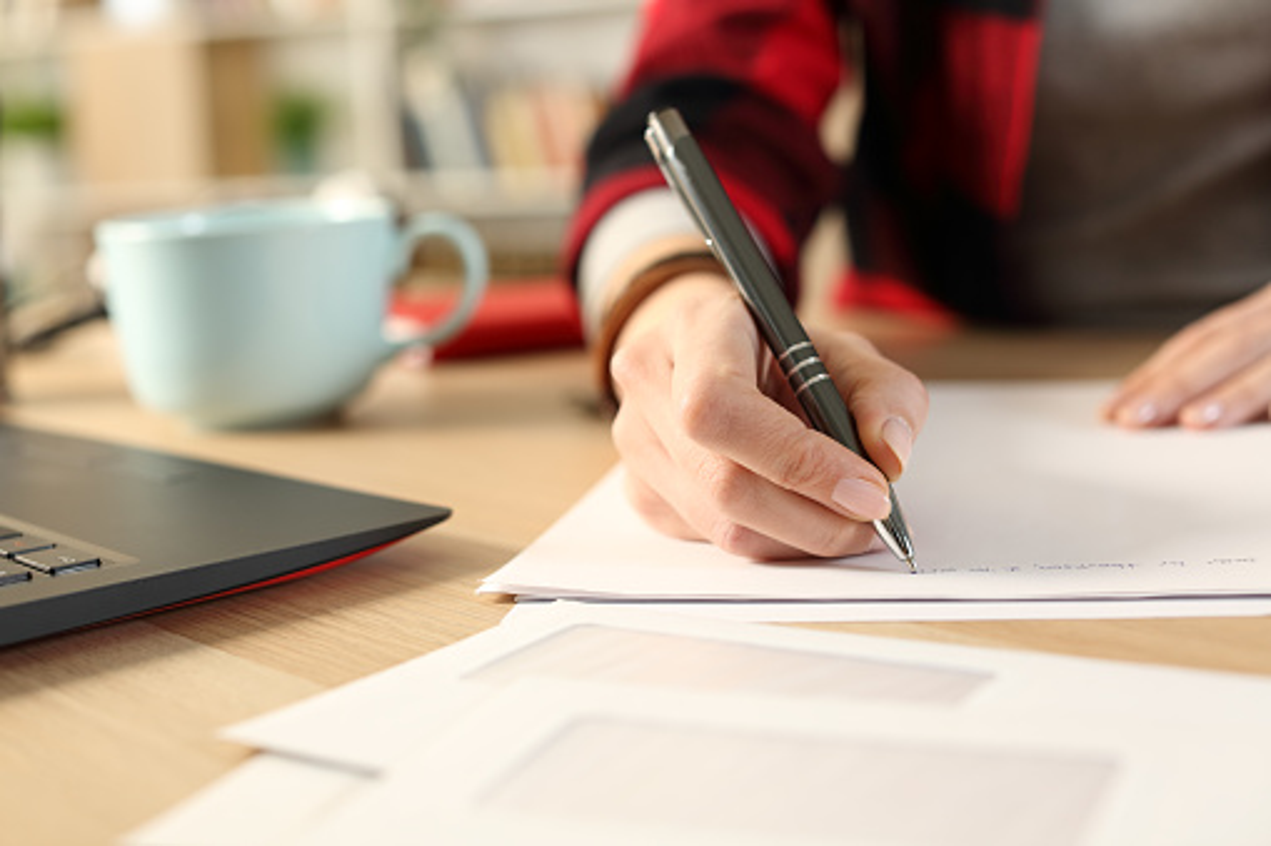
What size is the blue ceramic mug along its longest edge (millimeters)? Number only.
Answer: 125
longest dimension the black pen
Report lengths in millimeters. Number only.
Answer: 132
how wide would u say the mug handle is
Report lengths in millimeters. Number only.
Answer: 33
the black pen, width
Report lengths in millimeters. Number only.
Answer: 9
